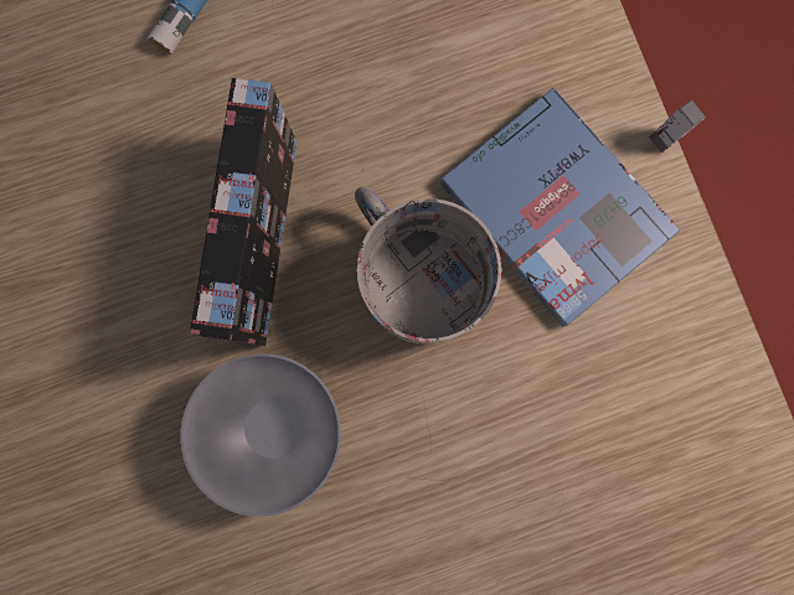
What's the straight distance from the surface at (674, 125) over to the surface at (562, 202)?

about 84 mm

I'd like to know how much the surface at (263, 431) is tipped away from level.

about 0°

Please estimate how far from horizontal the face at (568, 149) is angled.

about 0°

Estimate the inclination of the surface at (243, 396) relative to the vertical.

about 44°

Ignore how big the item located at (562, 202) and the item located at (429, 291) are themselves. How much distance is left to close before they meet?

about 13 mm

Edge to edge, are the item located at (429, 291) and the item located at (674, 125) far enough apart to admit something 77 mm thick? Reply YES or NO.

YES

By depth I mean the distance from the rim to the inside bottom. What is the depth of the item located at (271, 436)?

about 45 mm

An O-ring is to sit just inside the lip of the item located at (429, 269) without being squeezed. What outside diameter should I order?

about 79 mm

